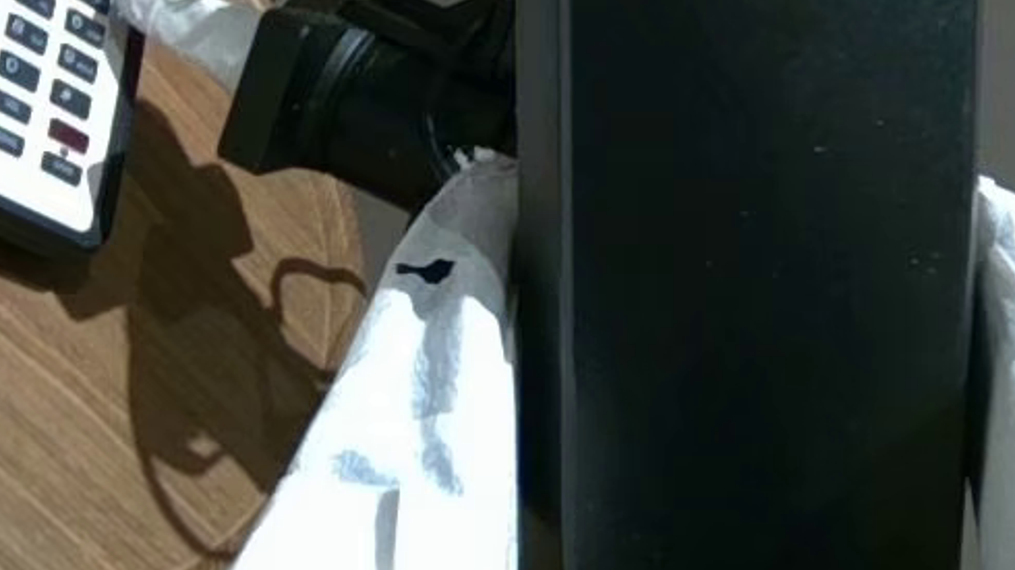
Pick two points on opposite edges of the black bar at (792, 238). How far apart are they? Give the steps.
Actual size: about 4.0 cm
Edge pixels: (520, 238), (970, 238)
Size in pixels = 970 - 520 = 450 px
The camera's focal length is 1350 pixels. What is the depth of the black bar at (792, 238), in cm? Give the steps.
Distance from the camera = focal length * actual size / size in pixels = 1350 * 4.0 / 450 = 12.0 cm
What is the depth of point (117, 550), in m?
0.45
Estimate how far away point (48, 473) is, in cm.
44.4
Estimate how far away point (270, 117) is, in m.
0.44
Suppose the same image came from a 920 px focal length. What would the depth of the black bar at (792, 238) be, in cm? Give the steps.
Distance from the camera = focal length * actual size / size in pixels = 920 * 4.0 / 450 = 8.2 cm
